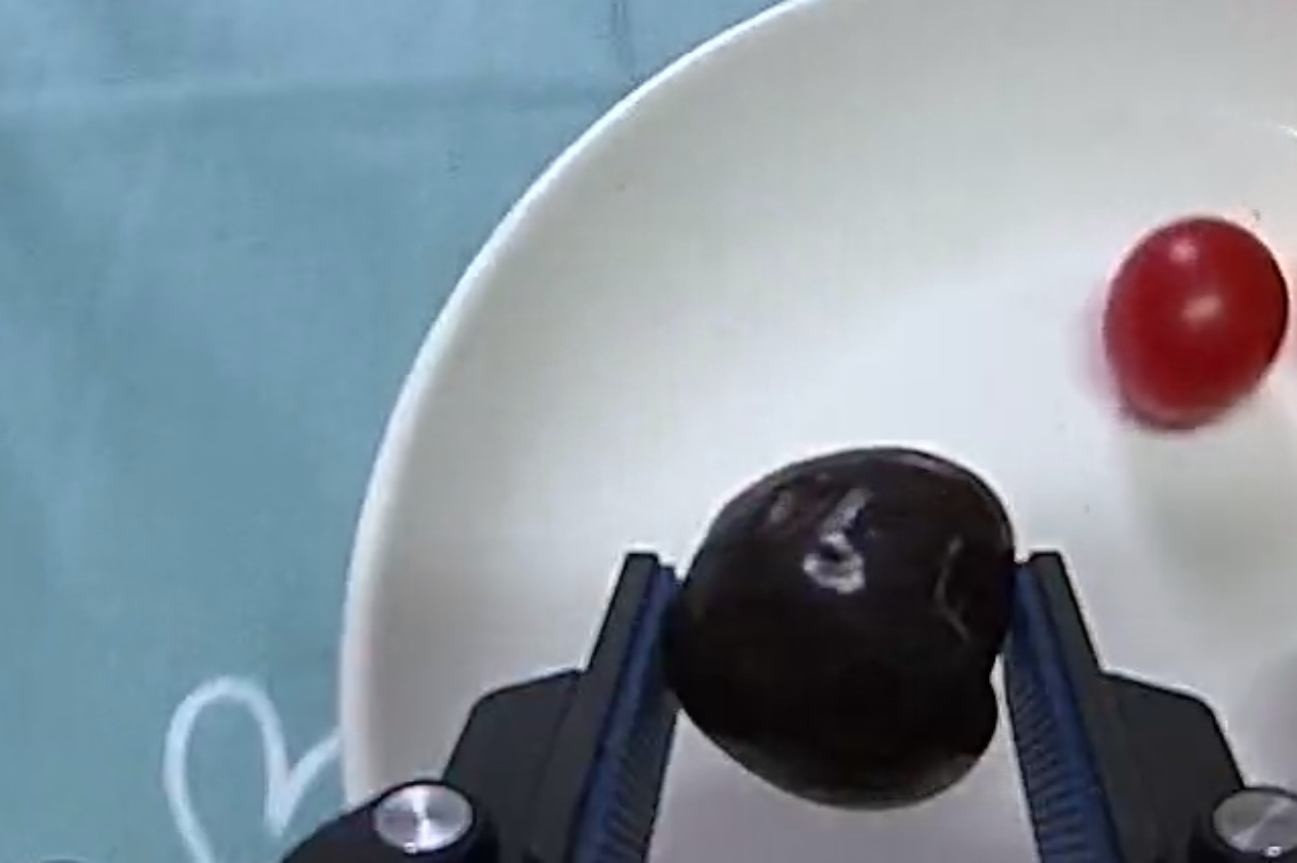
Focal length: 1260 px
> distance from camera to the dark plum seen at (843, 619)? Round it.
The dark plum seen at (843, 619) sits about 11 cm away.
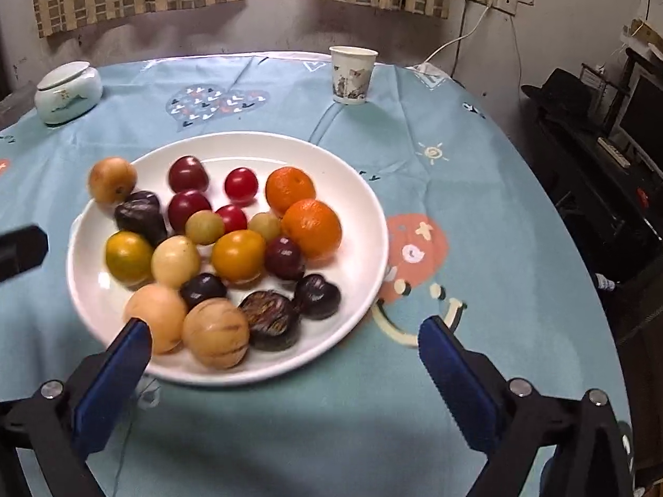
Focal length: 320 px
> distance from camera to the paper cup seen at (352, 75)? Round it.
The paper cup seen at (352, 75) sits about 43 cm away.
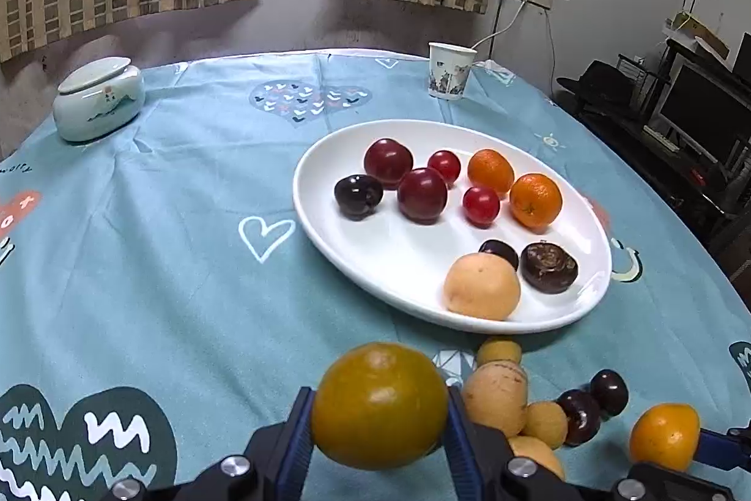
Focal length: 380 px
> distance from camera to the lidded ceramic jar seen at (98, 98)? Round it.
The lidded ceramic jar seen at (98, 98) sits about 31 cm away.
